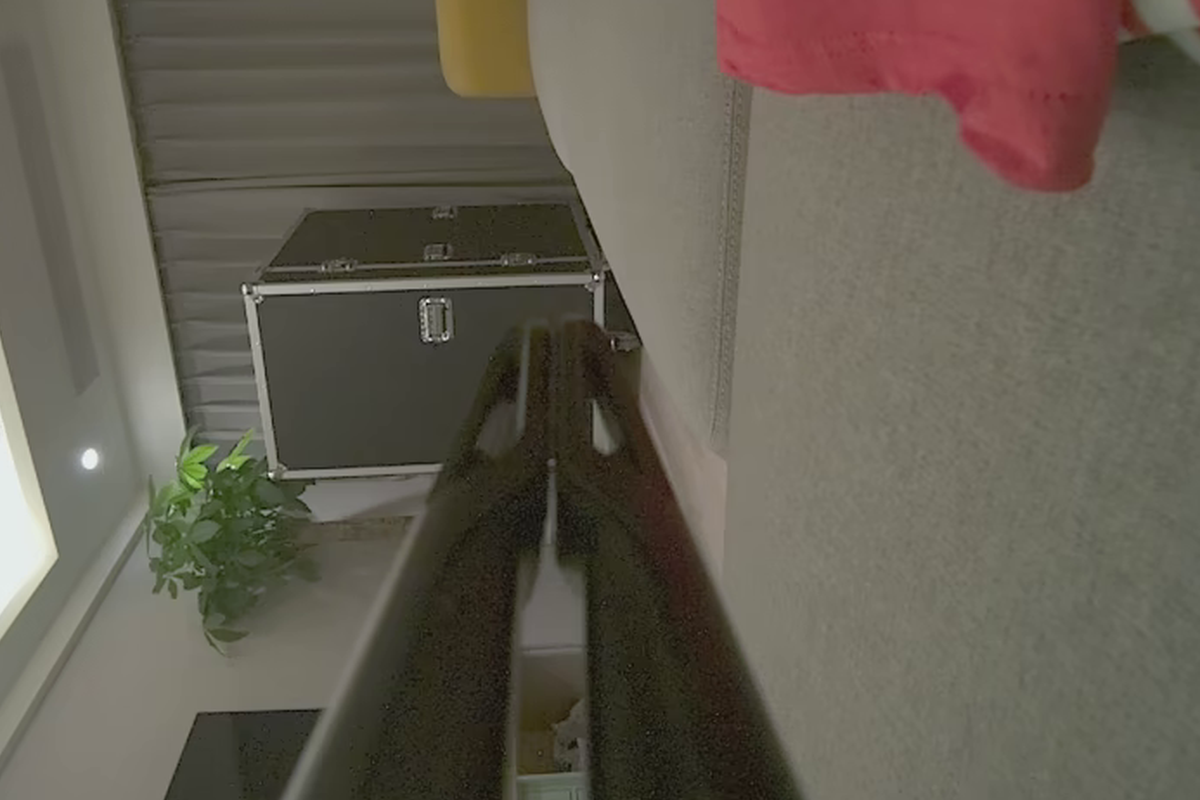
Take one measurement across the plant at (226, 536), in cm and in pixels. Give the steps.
Physical size ≈ 60.6 cm
Endpoints: (173, 482), (275, 586)
Size in pixels = √((275 - 173)² + (586 - 482)²) = 146 px
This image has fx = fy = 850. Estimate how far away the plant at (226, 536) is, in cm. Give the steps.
Distance = focal length × physical size / size in pixels = 850 × 60.6 / 146 = 352.8 cm
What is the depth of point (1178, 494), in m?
0.140
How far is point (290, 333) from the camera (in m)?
2.774
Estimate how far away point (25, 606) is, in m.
3.227
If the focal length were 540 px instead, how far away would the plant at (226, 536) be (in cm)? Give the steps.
Distance = focal length × physical size / size in pixels = 540 × 60.6 / 146 = 224.1 cm
